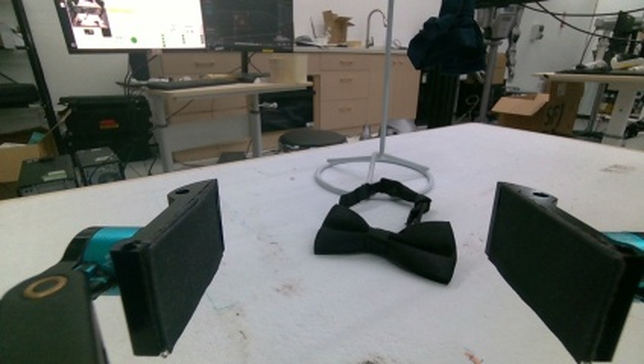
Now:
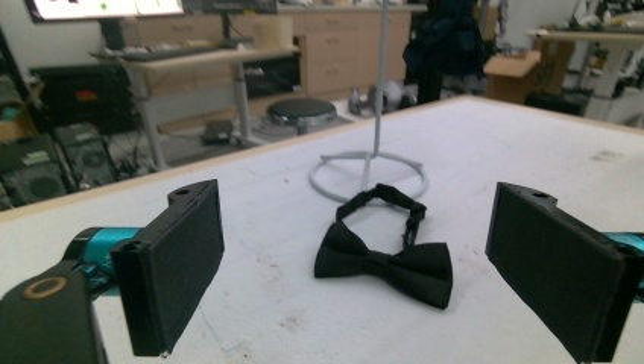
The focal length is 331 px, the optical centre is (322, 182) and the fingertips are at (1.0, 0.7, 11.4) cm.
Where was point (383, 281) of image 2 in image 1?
[385, 259]
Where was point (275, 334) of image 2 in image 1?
[270, 297]
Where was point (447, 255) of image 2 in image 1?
[451, 233]
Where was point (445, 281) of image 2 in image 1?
[449, 257]
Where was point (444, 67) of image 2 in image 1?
[448, 64]
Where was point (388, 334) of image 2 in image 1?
[387, 303]
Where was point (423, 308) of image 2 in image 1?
[424, 283]
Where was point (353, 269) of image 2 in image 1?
[353, 245]
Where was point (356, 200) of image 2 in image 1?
[360, 191]
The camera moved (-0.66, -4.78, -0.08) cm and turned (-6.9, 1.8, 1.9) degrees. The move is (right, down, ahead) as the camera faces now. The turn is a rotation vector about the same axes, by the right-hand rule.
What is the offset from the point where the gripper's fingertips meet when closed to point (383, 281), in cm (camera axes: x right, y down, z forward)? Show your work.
Match in image 1: (385, 259)
Lens distortion: small
Without the rotation = (385, 259) rotated by (6.9, -1.8, -1.9) degrees = (375, 216)
Disparity in y = 216 - 281 = -65 px
Pixels from centre = 216 - 182 = 34 px
Depth = (focal length × move down - pixels from centre × move ahead) / disparity = (331 × (-4.78) - 34 × (-0.08)) / (-65) = (-1582.18 - (-2.72)) / (-65) = -1579.46 / (-65) = 24.3 cm
Right of the camera = (x - centre x) × depth / focal length = (383 - 322) × 24.3 / 331 = 4.5 cm
Down from the camera = (y - centre y) × depth / focal length = (281 - 182) × 24.3 / 331 = 7.3 cm
From the fingertips = (right, down, depth) - fingertips = (4.5, 7.3, 24.3) - (1.0, 0.7, 11.4) = (3.5, 6.6, 12.9) cm
Between the fingers? no
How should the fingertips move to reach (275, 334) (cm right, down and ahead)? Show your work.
Match in image 1: (270, 297)
Lens distortion: small
Without the rotation = (270, 297) rotated by (6.9, -1.8, -1.9) degrees = (264, 256)
Disparity in y = 256 - 334 = -78 px
Pixels from centre = 256 - 182 = 74 px
Depth = (focal length × move down - pixels from centre × move ahead) / disparity = (331 × (-4.78) - 74 × (-0.08)) / (-78) = (-1582.18 - (-5.92)) / (-78) = -1576.26 / (-78) = 20.2 cm
Right of the camera = (x - centre x) × depth / focal length = (275 - 322) × 20.2 / 331 = -2.9 cm
Down from the camera = (y - centre y) × depth / focal length = (334 - 182) × 20.2 / 331 = 9.3 cm
From the fingertips = (right, down, depth) - fingertips = (-2.9, 9.3, 20.2) - (1.0, 0.7, 11.4) = (-3.9, 8.6, 8.8) cm
Between the fingers? no
